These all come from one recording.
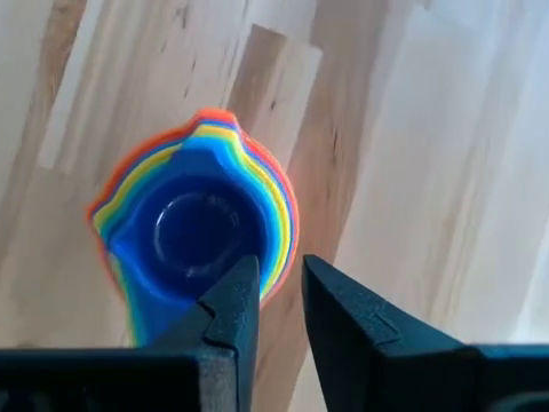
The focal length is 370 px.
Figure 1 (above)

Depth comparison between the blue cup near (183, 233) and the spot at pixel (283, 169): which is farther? The spot at pixel (283, 169) is the more distant one.
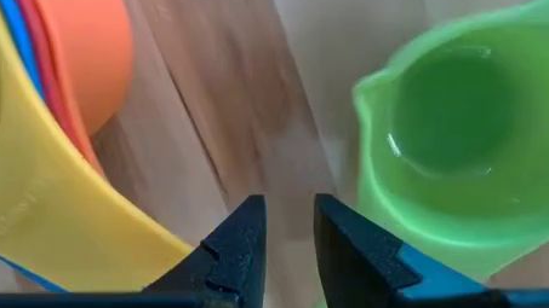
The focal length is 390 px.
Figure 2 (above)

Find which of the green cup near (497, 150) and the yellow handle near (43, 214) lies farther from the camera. Farther: the green cup
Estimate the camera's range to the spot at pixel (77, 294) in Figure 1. Approximately 0.195 m.
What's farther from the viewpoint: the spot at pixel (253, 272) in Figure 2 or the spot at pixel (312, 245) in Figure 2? That's the spot at pixel (312, 245) in Figure 2.
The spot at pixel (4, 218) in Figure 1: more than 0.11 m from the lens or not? Yes.
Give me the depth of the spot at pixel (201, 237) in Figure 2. Close to 0.166 m.
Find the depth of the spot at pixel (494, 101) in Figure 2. Approximately 0.126 m.
